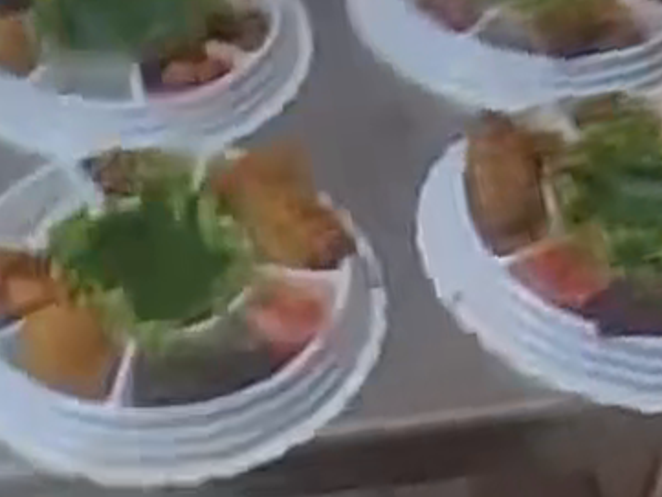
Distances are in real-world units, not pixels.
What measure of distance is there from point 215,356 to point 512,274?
6.39 inches

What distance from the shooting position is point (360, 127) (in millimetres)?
893

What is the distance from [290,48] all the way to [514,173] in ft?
0.61

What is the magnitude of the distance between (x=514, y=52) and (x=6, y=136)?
0.32 metres

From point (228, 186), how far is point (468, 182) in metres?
0.13

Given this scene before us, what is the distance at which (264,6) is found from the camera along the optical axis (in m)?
0.94

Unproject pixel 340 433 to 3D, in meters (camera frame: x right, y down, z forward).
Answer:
(0.004, 0.090, 0.703)

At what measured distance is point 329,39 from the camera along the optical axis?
36.17 inches

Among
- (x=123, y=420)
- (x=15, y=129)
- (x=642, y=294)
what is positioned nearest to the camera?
(x=123, y=420)

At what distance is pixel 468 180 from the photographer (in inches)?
31.09

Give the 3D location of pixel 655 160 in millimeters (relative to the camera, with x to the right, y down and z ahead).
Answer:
(181, -50, 829)

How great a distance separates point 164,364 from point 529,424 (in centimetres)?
18.5

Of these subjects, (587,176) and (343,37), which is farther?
(343,37)

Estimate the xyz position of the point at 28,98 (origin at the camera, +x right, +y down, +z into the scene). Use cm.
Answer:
(-18.3, -9.1, 85.9)

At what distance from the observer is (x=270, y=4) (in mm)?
947

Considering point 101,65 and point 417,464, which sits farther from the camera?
point 101,65

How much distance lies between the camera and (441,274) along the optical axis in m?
0.78

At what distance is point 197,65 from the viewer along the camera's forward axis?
89.3cm

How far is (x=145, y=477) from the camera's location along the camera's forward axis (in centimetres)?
68.7

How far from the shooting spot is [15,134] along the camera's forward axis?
2.845 feet

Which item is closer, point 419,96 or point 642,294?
point 642,294

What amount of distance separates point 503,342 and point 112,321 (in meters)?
0.20

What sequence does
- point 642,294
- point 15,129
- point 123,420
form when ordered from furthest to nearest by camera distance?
point 15,129 > point 642,294 > point 123,420
